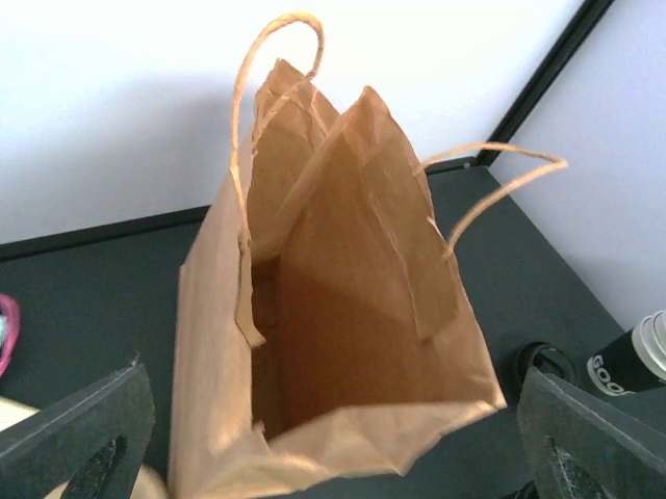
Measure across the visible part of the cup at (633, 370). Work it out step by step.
True size ≈ 7.7 cm
Endpoints: (624, 334), (639, 391)
Apparent size = √((639 - 624)² + (391 - 334)²) = 59 px
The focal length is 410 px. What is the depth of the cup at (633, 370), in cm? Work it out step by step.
Distance from the camera = focal length × true size / apparent size = 410 × 7.7 / 59 = 53.5 cm
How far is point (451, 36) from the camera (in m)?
0.558
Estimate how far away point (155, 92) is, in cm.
42.8
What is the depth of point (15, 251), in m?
0.487
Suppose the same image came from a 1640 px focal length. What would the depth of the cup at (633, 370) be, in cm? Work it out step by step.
Distance from the camera = focal length × true size / apparent size = 1640 × 7.7 / 59 = 214.0 cm
